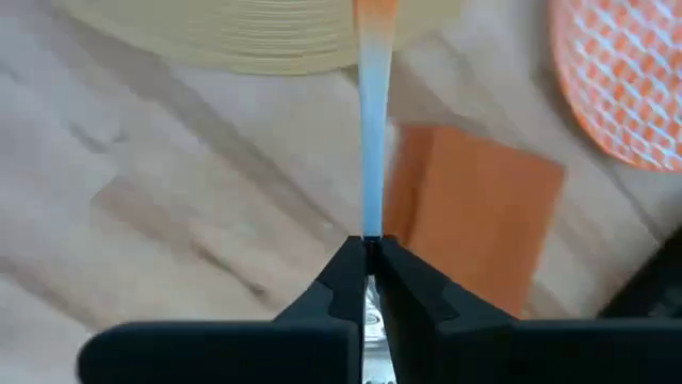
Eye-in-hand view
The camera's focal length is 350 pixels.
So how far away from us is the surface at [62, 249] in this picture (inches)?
About 8.2 in
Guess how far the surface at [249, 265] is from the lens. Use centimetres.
About 22.9 cm
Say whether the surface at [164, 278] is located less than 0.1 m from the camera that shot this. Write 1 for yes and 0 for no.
0
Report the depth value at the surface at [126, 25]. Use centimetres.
About 19.4 cm
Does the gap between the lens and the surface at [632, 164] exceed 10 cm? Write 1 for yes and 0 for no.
1
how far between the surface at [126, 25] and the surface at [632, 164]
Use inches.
About 14.1 in
